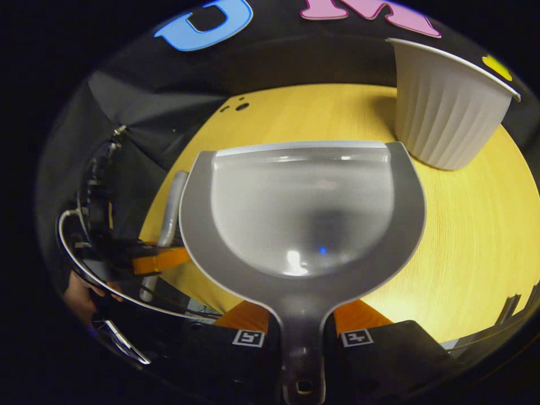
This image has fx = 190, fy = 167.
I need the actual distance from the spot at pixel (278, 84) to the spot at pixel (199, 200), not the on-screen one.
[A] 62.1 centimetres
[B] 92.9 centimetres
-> A
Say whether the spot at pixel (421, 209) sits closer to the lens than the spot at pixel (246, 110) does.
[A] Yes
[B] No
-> A
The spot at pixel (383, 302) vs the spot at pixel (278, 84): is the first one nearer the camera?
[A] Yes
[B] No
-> A
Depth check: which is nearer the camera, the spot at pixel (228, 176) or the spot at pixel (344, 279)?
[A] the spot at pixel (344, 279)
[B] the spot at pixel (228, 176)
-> A
